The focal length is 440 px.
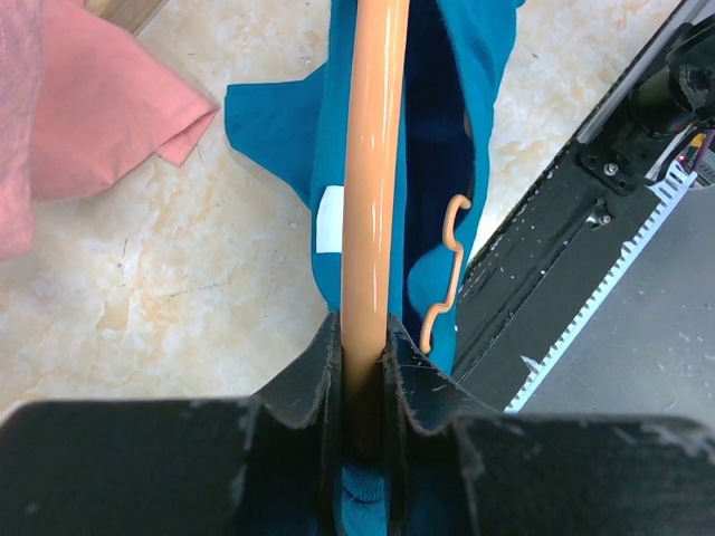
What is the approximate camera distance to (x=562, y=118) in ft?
1.54

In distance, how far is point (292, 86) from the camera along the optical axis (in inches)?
17.66

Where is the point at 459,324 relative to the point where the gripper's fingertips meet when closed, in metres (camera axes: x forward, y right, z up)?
(0.305, 0.099, -0.039)

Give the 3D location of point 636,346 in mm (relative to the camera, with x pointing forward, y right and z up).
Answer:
(459, 290, -83)

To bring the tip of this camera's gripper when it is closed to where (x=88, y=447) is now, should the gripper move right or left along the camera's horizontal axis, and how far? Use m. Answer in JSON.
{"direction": "left", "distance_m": 0.022}

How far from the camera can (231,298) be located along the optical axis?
443 mm

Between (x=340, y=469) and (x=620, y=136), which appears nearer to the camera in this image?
(x=340, y=469)

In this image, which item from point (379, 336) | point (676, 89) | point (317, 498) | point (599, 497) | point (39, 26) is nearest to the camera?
point (599, 497)

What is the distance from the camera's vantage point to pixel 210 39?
0.45m

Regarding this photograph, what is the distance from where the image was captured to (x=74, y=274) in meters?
0.43

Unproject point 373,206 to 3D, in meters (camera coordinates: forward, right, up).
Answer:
(0.101, 0.002, 0.014)

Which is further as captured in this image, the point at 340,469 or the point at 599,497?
the point at 340,469

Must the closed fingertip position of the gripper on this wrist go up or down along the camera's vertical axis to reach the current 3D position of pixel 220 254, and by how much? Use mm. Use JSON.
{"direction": "up", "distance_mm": 34}

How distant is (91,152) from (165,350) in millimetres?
204

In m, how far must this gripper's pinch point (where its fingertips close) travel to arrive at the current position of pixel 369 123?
0.07

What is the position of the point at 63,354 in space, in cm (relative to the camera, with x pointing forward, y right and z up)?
(43.2, -30.0, -8.6)

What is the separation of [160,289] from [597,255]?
1.496ft

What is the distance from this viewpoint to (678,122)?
0.42 m

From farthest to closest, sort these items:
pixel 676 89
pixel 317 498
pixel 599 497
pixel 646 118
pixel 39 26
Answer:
pixel 646 118 → pixel 676 89 → pixel 39 26 → pixel 317 498 → pixel 599 497

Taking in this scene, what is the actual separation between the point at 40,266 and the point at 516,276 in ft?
1.59

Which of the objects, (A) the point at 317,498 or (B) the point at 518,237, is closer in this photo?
(A) the point at 317,498

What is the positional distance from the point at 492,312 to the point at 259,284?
0.24 metres

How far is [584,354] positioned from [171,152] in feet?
1.56

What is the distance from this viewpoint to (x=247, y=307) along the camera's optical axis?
0.44 meters

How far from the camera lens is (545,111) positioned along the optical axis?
468 mm

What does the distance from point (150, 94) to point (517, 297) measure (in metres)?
0.42

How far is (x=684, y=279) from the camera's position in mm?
465
